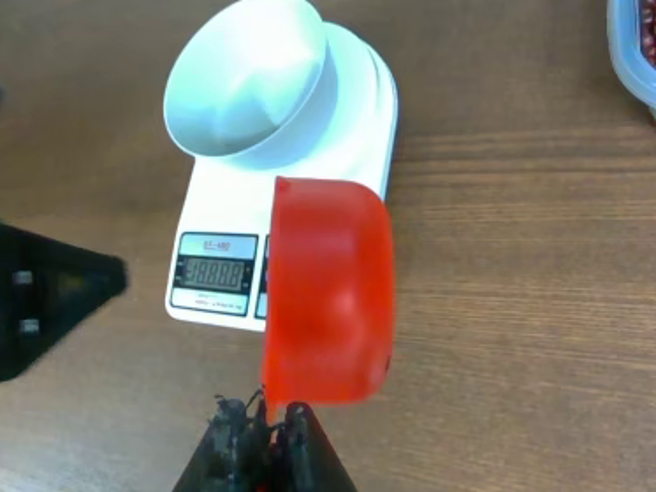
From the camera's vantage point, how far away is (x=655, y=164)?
12.53 inches

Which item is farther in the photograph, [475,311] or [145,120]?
[145,120]

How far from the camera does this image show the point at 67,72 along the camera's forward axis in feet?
1.938

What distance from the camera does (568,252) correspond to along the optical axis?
32.2cm

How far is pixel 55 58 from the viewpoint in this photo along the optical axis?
61.1 centimetres

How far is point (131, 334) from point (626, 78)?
0.362 m

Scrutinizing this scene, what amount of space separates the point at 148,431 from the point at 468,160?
0.931 feet

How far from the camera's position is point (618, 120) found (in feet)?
1.094

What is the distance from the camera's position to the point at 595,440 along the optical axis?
0.290 meters

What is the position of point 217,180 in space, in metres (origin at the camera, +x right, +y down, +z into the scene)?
(-0.082, -0.048, 0.412)

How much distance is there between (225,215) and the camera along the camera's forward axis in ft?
1.310

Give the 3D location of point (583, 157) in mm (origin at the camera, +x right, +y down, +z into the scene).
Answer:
(143, -51, 335)

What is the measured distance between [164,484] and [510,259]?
26.5 cm

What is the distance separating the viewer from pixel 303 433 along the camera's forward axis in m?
0.079

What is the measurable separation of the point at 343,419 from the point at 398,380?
0.132 feet

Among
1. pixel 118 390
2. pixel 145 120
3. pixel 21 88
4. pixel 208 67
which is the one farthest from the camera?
pixel 21 88

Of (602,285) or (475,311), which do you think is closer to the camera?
(602,285)

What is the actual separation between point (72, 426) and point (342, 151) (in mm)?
293

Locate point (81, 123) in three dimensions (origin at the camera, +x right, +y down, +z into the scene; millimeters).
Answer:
(-248, -123, 549)

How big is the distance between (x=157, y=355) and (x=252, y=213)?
130 mm

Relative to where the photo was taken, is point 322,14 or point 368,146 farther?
point 322,14

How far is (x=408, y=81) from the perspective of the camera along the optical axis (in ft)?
1.316

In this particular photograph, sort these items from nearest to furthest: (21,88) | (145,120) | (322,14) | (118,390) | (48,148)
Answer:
(118,390) < (322,14) < (145,120) < (48,148) < (21,88)
